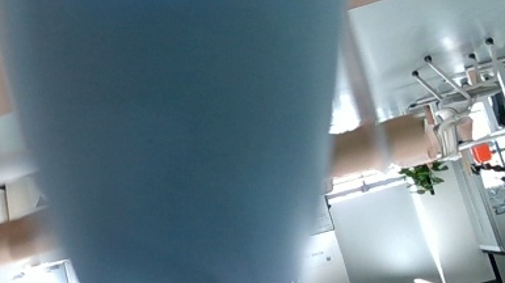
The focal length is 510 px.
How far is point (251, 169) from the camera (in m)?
0.126
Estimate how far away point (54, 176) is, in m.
0.123
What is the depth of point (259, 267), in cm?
13.8
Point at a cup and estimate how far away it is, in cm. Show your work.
Location: (167, 74)
Edge pixels: (13, 75), (335, 75)
Span in the image = 335 − 13 = 322 px
Physical span ≈ 7.7 cm
Distance = focal length × physical span ÷ span in the image = 510 × 7.7 ÷ 322 = 12.2 cm
